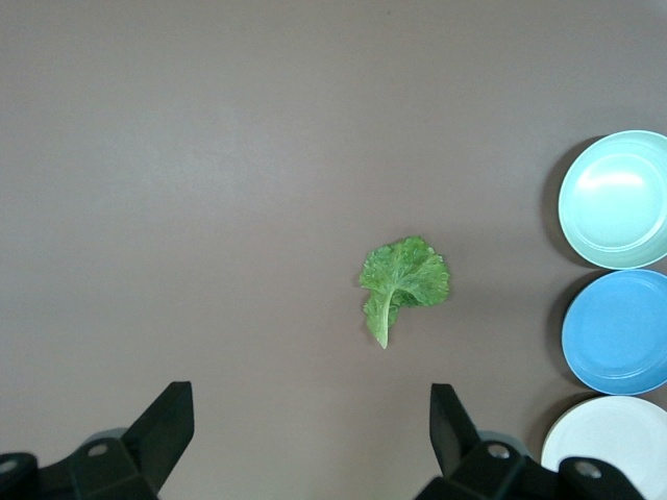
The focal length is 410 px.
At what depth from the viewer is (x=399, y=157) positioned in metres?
0.600

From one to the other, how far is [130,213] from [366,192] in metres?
0.364

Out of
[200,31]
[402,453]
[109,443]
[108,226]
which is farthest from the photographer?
[402,453]

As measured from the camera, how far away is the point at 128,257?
631 millimetres

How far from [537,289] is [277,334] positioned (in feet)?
1.354

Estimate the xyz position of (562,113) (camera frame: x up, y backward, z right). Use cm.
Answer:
(20.6, -58.4, 32.9)

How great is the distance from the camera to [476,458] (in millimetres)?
102

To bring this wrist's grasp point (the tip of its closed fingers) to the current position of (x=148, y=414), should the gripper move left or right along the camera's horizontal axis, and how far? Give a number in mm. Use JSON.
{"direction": "left", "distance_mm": 49}

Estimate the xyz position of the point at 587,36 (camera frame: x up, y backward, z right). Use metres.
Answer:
(0.309, -0.568, 0.355)

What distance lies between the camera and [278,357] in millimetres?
651

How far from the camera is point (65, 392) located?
2.190 ft

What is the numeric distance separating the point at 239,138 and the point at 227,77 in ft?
0.287

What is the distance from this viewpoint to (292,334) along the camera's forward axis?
64.5 centimetres

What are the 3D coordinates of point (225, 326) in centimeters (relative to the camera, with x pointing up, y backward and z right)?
(-11.5, -64.5, -17.8)

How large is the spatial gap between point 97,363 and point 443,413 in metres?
0.692

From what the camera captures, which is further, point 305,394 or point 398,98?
point 305,394

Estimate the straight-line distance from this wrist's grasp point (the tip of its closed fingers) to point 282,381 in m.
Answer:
0.519

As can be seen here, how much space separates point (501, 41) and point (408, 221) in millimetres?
288

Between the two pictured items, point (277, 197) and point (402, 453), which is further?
point (402, 453)

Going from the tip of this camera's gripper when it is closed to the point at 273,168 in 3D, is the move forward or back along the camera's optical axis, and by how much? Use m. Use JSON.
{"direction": "forward", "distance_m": 0.442}

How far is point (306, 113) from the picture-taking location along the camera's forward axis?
23.34 inches

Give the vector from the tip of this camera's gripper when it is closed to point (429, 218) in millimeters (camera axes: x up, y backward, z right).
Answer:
(117, -449, 151)

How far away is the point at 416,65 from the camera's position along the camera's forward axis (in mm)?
579

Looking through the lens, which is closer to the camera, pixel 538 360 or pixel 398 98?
pixel 398 98

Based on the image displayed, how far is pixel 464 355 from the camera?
643 mm

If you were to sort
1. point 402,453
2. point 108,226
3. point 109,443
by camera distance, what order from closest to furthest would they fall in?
point 109,443 → point 108,226 → point 402,453

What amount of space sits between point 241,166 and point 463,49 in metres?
0.364
